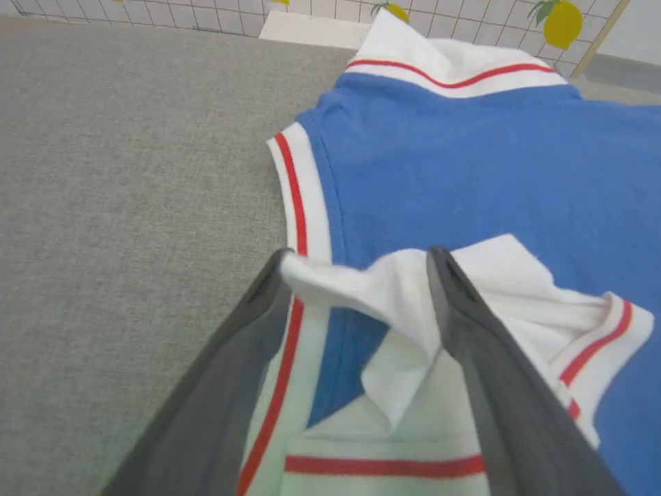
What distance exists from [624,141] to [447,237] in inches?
6.32

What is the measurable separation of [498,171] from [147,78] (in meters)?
0.223

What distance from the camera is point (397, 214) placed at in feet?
0.529

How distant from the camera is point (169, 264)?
0.146 meters

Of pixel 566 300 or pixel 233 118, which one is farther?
pixel 233 118

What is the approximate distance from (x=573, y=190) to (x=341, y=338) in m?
0.153

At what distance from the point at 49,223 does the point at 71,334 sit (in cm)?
5.9

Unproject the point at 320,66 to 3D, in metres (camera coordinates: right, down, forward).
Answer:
(-0.007, -0.128, 0.231)

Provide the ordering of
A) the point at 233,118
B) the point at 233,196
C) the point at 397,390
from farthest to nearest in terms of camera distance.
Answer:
the point at 233,118
the point at 233,196
the point at 397,390

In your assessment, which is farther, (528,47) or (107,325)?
(528,47)

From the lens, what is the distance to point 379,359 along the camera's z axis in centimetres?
11.7

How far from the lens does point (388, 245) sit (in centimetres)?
15.1

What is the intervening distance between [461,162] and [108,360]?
186 millimetres

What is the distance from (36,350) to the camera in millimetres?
129

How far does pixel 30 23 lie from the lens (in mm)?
747

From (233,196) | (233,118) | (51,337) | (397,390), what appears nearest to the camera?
(397,390)

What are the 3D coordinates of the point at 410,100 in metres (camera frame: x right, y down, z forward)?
(0.049, -0.090, 0.198)

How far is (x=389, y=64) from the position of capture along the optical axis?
0.669 ft

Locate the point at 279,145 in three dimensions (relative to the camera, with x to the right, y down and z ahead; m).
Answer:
(-0.024, -0.050, 0.161)

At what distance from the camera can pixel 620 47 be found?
80.3 centimetres

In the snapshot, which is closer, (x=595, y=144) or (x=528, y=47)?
(x=595, y=144)

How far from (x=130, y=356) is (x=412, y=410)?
0.341 feet

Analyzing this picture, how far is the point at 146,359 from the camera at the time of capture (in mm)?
127
